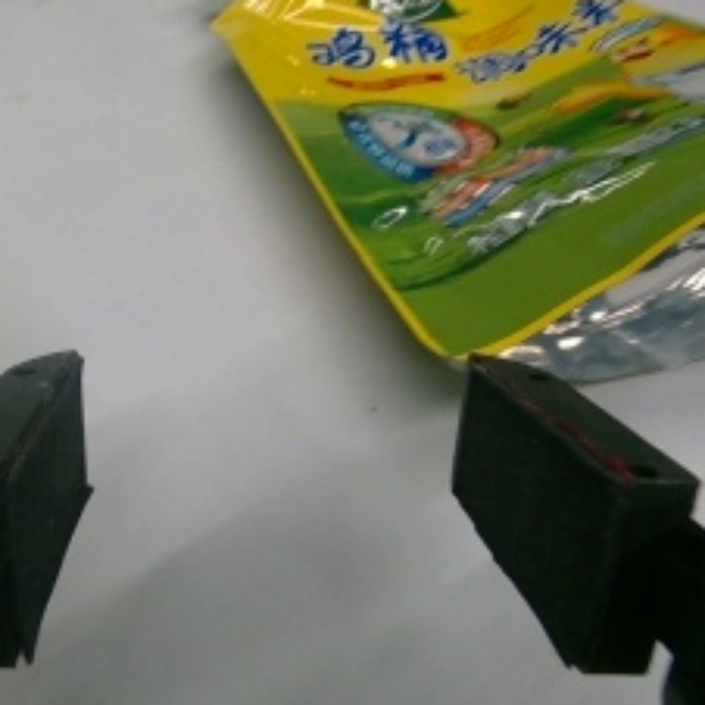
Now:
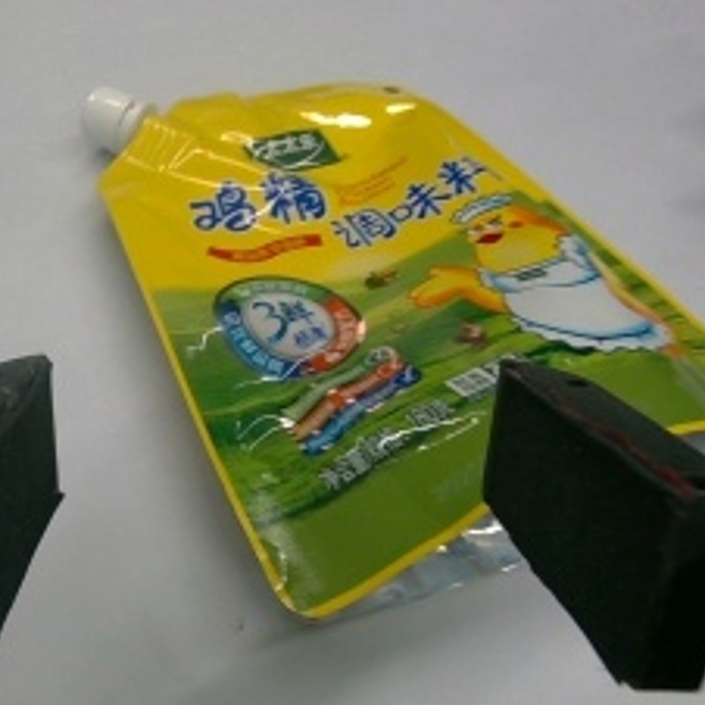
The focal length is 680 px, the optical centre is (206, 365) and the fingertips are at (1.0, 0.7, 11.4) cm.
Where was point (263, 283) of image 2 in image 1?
[387, 106]
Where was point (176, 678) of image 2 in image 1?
[307, 448]
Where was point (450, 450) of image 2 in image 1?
[617, 201]
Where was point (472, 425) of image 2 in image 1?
[640, 175]
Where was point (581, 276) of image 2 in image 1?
out of view
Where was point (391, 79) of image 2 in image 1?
out of view
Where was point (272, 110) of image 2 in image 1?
out of view
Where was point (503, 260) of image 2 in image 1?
[658, 66]
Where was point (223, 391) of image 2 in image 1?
[353, 184]
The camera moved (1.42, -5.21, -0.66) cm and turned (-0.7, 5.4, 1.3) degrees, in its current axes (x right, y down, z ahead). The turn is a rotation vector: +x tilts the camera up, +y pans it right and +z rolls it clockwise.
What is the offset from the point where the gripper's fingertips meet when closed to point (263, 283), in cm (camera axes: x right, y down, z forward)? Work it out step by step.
Same point in image 1: (387, 106)
Lens distortion: small
With the camera's turn undone = (387, 106) rotated by (0.7, -5.4, -1.3) degrees = (315, 98)
Disparity in y = 98 − 283 = -185 px
Pixels from centre = 98 − 365 = -267 px
Depth = (focal length × move down − pixels from centre × move ahead) / disparity = (680 × (-5.21) − (-267) × (-0.66)) / (-185) = (-3542.8 − 176.22) / (-185) = -3719.02 / (-185) = 20.1 cm
Right of the camera = (x − centre x) × depth / focal length = (263 − 206) × 20.1 / 680 = 1.7 cm
Down from the camera = (y − centre y) × depth / focal length = (283 − 365) × 20.1 / 680 = -2.4 cm
Offset = (right, down, depth) − fingertips = (1.7, -2.4, 20.1) − (1.0, 0.7, 11.4) = (0.7, -3.1, 8.7) cm
Is that point where the fingertips would close? no
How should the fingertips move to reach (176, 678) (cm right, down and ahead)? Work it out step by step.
Same point in image 1: (307, 448)
Lens distortion: small
With the camera's turn undone = (307, 448) rotated by (0.7, -5.4, -1.3) degrees = (244, 437)
Disparity in y = 437 − 678 = -241 px
Pixels from centre = 437 − 365 = 72 px
Depth = (focal length × move down − pixels from centre × move ahead) / disparity = (680 × (-5.21) − 72 × (-0.66)) / (-241) = (-3542.8 − (-47.52)) / (-241) = -3495.28 / (-241) = 14.5 cm
Right of the camera = (x − centre x) × depth / focal length = (176 − 206) × 14.5 / 680 = -0.6 cm
Down from the camera = (y − centre y) × depth / focal length = (678 − 365) × 14.5 / 680 = 6.7 cm
Offset = (right, down, depth) − fingertips = (-0.6, 6.7, 14.5) − (1.0, 0.7, 11.4) = (-1.6, 6.0, 3.1) cm
Is that point where the fingertips would close? no
